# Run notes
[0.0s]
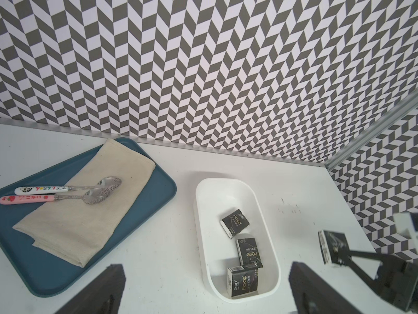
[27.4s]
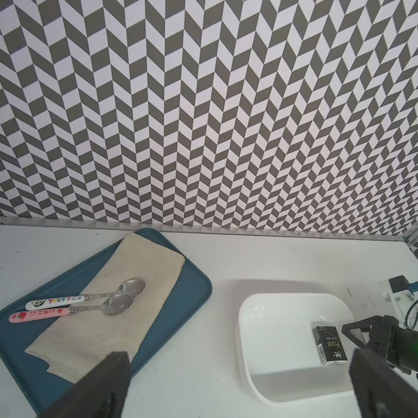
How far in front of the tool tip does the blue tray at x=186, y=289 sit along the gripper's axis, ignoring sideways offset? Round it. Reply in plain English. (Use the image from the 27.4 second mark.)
Moving straight along its axis, the tool tip reaches the level of the blue tray at x=186, y=289 after 31 centimeters.
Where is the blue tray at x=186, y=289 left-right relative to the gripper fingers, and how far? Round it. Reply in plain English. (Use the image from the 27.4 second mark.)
Measured sideways from the fingers, the position of the blue tray at x=186, y=289 is 7 centimeters left.
